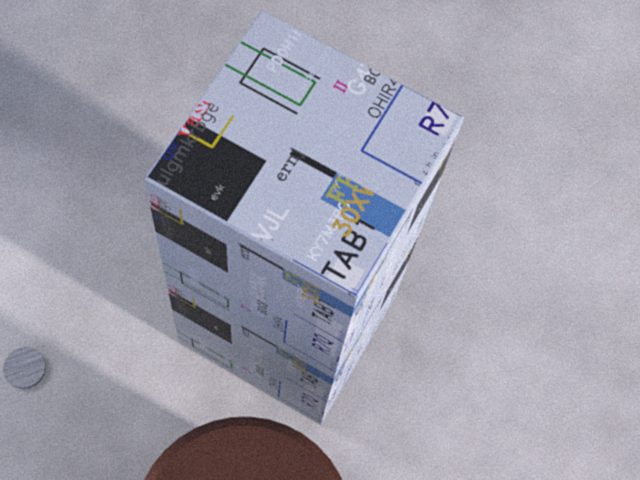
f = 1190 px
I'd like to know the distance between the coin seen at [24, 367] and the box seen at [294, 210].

8.5 in

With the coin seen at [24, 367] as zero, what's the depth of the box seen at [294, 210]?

-6.5 in

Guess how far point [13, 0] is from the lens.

22.9 in

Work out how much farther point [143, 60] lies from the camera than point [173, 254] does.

6.6 in

